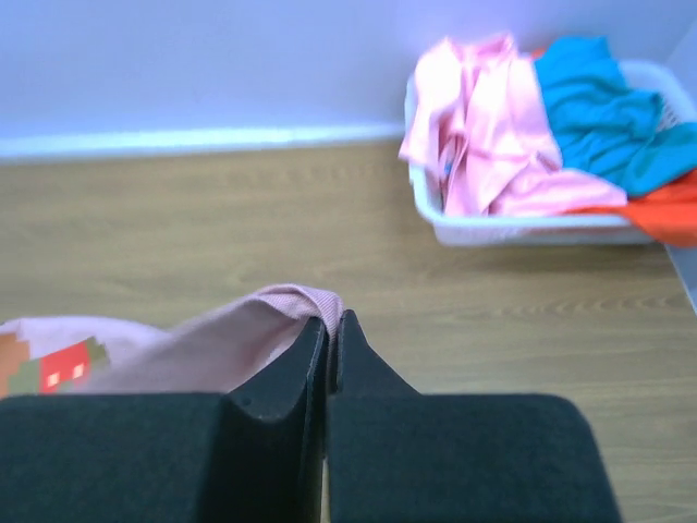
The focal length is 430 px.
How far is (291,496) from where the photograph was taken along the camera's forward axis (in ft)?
0.207

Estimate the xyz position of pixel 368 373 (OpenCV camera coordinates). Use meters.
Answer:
(0.004, 0.023, 0.090)

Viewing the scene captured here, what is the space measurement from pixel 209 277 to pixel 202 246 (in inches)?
2.01

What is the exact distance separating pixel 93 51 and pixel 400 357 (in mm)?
566

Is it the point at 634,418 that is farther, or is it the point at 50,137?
the point at 50,137

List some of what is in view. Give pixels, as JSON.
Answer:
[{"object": "cloth", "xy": [218, 343]}]

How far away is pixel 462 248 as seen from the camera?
1.822ft

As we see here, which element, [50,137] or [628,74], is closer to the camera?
[628,74]

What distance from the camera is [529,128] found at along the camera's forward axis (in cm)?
53.5

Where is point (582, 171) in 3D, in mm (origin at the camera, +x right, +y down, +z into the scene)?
(288, -115, 530)

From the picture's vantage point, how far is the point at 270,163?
0.649 m

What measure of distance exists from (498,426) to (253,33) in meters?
0.616

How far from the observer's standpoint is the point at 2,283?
1.850ft

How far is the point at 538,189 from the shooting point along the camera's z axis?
512 millimetres

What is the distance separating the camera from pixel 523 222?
0.449 metres

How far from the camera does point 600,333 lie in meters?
0.489

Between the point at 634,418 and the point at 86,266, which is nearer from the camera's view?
the point at 634,418

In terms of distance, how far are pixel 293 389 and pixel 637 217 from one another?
1.554ft
